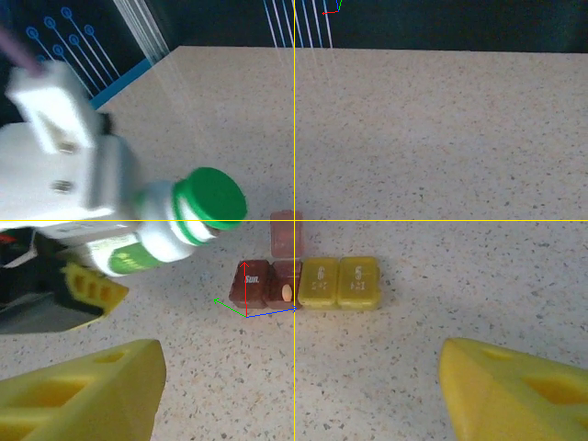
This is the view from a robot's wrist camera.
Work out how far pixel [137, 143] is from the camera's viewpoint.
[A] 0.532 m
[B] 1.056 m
A
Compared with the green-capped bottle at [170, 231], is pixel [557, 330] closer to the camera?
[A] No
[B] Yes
A
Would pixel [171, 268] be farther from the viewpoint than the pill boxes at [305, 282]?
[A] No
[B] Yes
B
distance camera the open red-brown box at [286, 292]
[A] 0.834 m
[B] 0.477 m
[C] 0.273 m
C
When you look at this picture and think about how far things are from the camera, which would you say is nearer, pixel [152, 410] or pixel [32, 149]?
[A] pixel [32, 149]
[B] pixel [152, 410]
B
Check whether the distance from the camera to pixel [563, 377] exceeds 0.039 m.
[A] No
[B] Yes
B
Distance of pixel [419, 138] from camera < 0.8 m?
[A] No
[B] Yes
B
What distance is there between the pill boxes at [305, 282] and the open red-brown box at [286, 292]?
0.017 m
